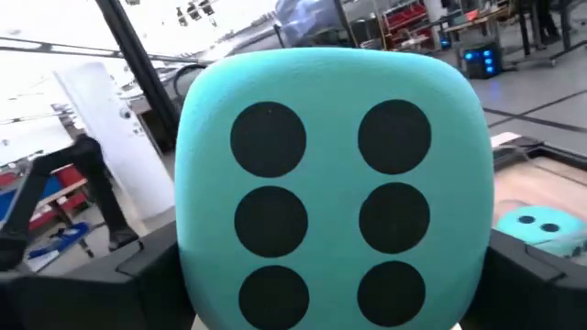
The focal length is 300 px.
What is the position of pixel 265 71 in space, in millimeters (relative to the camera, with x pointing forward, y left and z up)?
(65, 6, 21)

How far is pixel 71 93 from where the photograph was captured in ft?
11.58

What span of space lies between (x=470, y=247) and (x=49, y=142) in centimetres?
515.5

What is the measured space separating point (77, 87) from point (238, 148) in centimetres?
441.7

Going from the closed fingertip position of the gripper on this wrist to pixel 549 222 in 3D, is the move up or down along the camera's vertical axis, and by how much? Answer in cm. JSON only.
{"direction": "down", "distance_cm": 5.2}

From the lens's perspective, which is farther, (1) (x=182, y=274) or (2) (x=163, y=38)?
(2) (x=163, y=38)

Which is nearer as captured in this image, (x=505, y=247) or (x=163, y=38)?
(x=505, y=247)

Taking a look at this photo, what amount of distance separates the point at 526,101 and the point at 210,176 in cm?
420.9

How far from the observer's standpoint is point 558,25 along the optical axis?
423.6 cm

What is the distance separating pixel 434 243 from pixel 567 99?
4.01m

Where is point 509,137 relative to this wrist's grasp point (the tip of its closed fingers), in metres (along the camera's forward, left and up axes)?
(0.684, -0.572, 0.096)

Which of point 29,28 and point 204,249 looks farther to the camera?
point 29,28

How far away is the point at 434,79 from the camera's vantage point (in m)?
0.07

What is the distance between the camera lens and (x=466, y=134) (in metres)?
0.07

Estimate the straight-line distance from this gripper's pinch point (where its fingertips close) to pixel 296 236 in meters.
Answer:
0.04

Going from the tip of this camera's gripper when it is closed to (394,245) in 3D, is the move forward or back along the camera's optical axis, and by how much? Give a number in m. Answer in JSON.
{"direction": "back", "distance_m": 0.040}

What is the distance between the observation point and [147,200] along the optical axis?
13.888 feet

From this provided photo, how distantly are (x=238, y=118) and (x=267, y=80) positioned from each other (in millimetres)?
11

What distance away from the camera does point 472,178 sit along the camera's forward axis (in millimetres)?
67

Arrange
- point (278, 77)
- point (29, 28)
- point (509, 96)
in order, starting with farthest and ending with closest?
point (509, 96) > point (29, 28) > point (278, 77)

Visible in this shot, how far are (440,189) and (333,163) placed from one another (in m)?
0.03

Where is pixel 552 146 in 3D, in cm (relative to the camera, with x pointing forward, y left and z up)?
(63.8, -56.2, 4.2)

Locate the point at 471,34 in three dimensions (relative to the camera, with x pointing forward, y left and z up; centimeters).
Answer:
(486.3, -295.3, 216.6)

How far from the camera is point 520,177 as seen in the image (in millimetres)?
613

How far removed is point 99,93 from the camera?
3.66 metres

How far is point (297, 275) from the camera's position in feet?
0.23

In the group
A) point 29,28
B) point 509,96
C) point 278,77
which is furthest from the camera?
point 509,96
